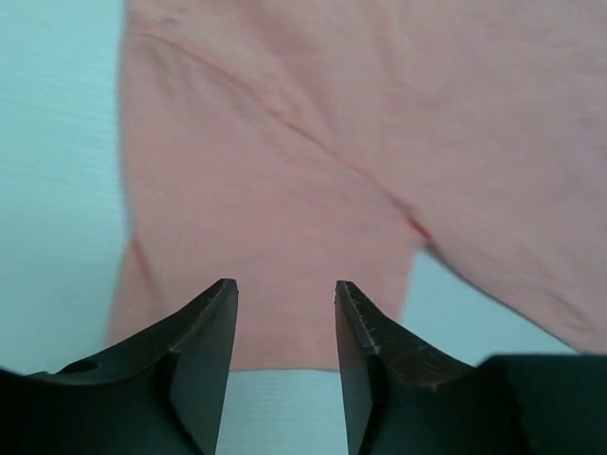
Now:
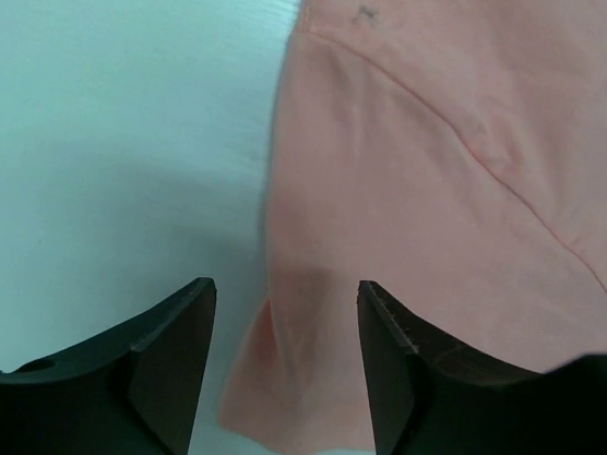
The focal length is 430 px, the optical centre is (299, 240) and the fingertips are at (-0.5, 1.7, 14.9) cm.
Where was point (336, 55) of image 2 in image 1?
[154, 46]
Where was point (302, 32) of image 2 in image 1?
[128, 35]
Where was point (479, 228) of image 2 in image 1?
[286, 162]
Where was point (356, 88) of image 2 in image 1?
[173, 68]
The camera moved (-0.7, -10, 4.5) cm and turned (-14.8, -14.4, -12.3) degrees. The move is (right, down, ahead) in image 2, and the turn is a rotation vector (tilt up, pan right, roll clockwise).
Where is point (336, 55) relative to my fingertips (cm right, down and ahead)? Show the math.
Match in image 1: (154, 46)
Lens distortion: small
Without the rotation = (154, 46) rotated by (14.8, 14.4, 12.3) degrees = (315, -116)
Parallax in y = -116 - 55 = -171 px
Pixels from centre = -116 - 240 = -356 px
Depth = (focal length * move down - pixels from centre * move ahead) / parallax = (430 * (-10) - (-356) * 4.5) / (-171) = (-4300 - (-1602)) / (-171) = -2698 / (-171) = 15.8 cm
Right of the camera = (x - centre x) * depth / focal length = (336 - 299) * 15.8 / 430 = 1.4 cm
Down from the camera = (y - centre y) * depth / focal length = (55 - 240) * 15.8 / 430 = -6.8 cm
Offset = (right, down, depth) - fingertips = (1.4, -6.8, 15.8) - (-0.5, 1.7, 14.9) = (1.9, -8.5, 0.9) cm
Is that point where the fingertips would close? no
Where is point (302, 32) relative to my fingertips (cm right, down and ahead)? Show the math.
Match in image 1: (128, 35)
Lens distortion: small
Without the rotation = (128, 35) rotated by (14.8, 14.4, 12.3) degrees = (289, -132)
Parallax in y = -132 - 32 = -164 px
Pixels from centre = -132 - 240 = -372 px
Depth = (focal length * move down - pixels from centre * move ahead) / parallax = (430 * (-10) - (-372) * 4.5) / (-164) = (-4300 - (-1674)) / (-164) = -2626 / (-164) = 16.0 cm
Right of the camera = (x - centre x) * depth / focal length = (302 - 299) * 16.0 / 430 = 0.1 cm
Down from the camera = (y - centre y) * depth / focal length = (32 - 240) * 16.0 / 430 = -7.7 cm
Offset = (right, down, depth) - fingertips = (0.1, -7.7, 16.0) - (-0.5, 1.7, 14.9) = (0.6, -9.4, 1.1) cm
Is that point where the fingertips would close? no
